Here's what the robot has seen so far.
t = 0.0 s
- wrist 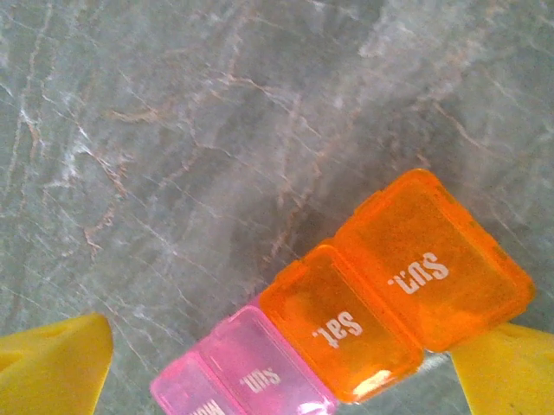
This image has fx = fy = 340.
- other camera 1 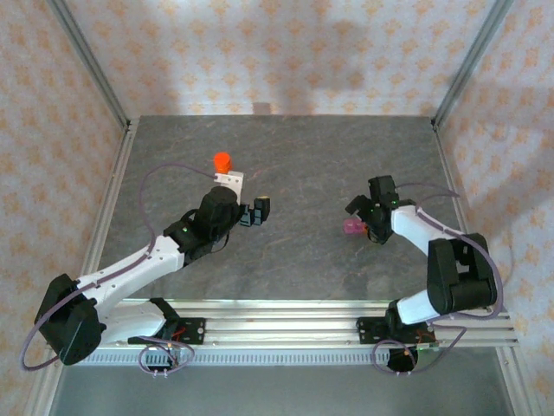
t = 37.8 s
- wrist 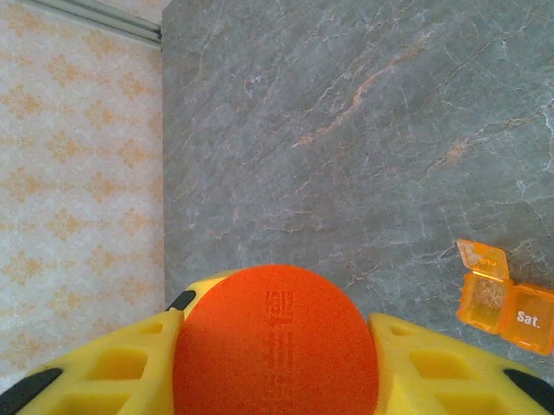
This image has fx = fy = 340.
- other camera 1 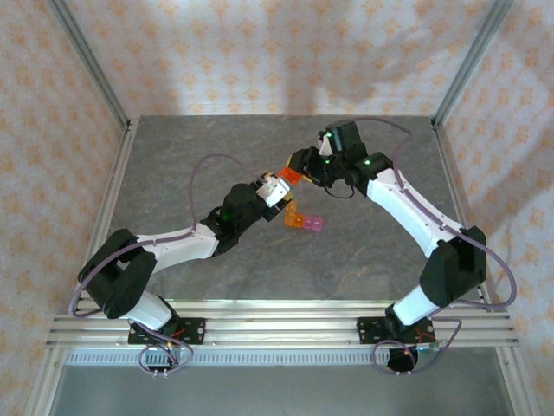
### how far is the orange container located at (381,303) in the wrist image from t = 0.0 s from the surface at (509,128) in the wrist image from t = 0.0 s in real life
5.6 centimeters

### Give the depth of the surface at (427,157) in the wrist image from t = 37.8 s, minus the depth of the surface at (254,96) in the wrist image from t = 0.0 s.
18.0 centimeters

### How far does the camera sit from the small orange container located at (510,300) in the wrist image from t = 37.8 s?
22.6 centimeters

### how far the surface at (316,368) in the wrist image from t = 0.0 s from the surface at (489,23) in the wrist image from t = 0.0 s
10.0 centimeters

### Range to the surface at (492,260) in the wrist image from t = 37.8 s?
21.7 centimeters

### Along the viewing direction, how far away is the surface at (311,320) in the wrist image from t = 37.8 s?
8.1 centimeters

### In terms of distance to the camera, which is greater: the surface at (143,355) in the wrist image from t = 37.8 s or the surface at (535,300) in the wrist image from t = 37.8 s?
The surface at (535,300) in the wrist image from t = 37.8 s

